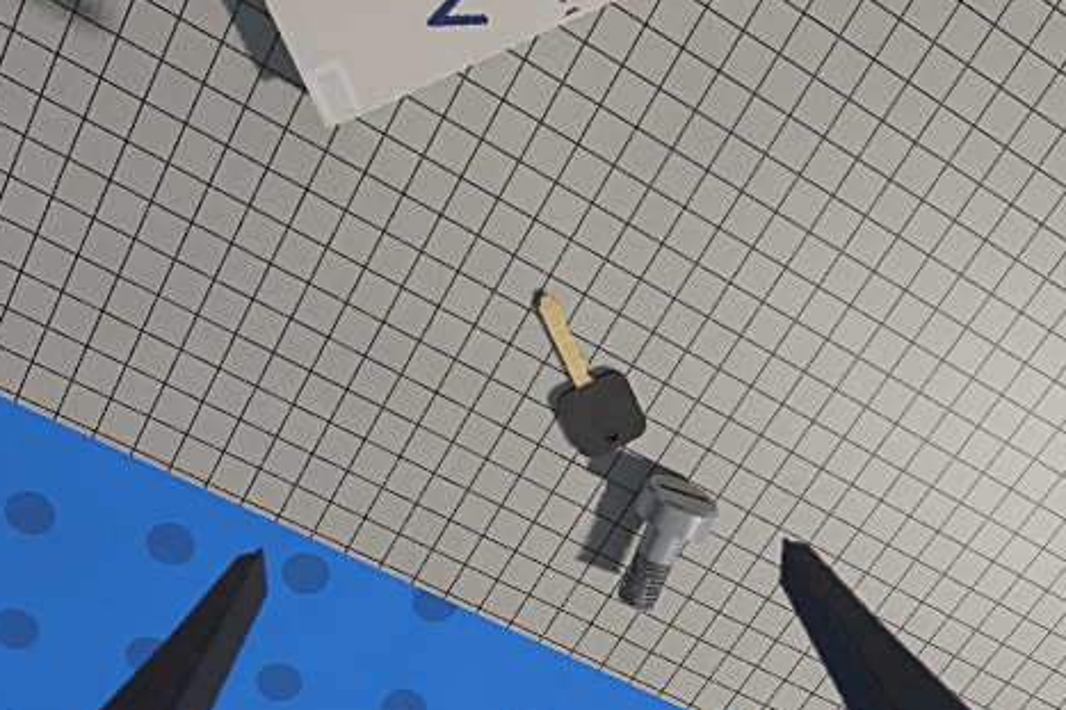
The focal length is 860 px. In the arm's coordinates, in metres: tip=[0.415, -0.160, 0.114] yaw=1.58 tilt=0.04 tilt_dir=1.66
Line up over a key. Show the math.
Key: pixel (592, 396)
Where the gripper would land: (496, 307)
Offset right in the image ≈ 0.027 m
Offset up in the image ≈ -0.026 m
Image right, in the arm's axes = (cos(yaw), sin(yaw)) = (cos(1.58), sin(1.58)) = (-0.009, 1.000)
Image up, in the arm's axes = (-sin(yaw), cos(yaw)) = (-1.000, -0.009)
Move = offset right × image right + offset up × image up = 0.027 × (-0.009, 1.000) + (-0.026) × (-1.000, -0.009) = (0.026, 0.027) m
New position = tip + move = (0.415, -0.160) + (0.026, 0.027) = (0.441, -0.133) m
Distance to move = √(0.026² + 0.027²) = 0.037 m
Lined up before moving (within 0.02 m)? 0.037 ≥ 0.02, so no
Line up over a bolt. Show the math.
Bolt: pixel (665, 533)
Where the gripper would land: (496, 307)
Offset right in the image ≈ 0.044 m
Offset up in the image ≈ -0.059 m
Image right, in the arm's axes = (cos(yaw), sin(yaw)) = (cos(1.58), sin(1.58)) = (-0.009, 1.000)
Image up, in the arm's axes = (-sin(yaw), cos(yaw)) = (-1.000, -0.009)
Move = offset right × image right + offset up × image up = 0.044 × (-0.009, 1.000) + (-0.059) × (-1.000, -0.009) = (0.059, 0.045) m
New position = tip + move = (0.415, -0.160) + (0.059, 0.045) = (0.474, -0.115) m
Distance to move = √(0.059² + 0.045²) = 0.074 m
Lined up before moving (within 0.02 m)? 0.074 ≥ 0.02, so no
